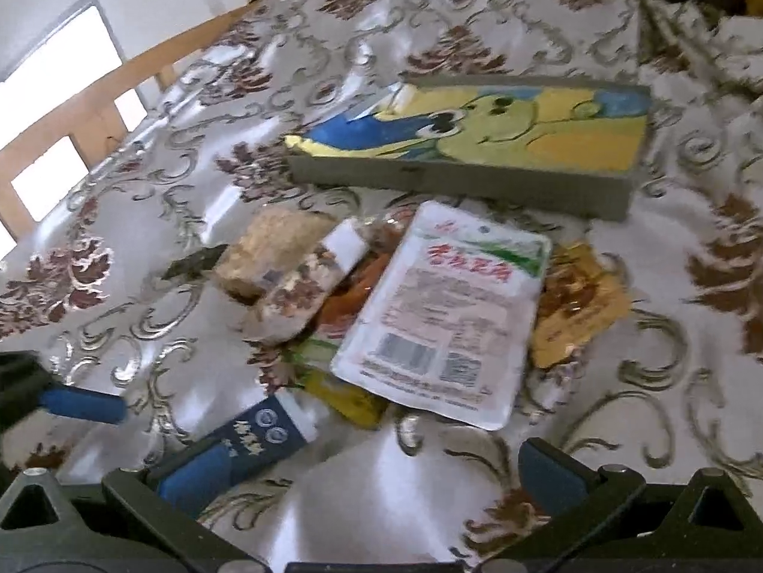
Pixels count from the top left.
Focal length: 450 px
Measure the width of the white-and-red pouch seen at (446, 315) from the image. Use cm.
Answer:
9.9 cm.
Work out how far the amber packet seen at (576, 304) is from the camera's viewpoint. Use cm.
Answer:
24.0 cm.
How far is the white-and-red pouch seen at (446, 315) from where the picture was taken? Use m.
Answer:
0.265 m.
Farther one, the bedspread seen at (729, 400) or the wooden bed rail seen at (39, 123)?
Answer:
The wooden bed rail.
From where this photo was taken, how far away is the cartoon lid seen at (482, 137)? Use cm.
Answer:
44.2 cm.
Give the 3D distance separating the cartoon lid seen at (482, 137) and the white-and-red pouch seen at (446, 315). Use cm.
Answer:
27.8 cm.
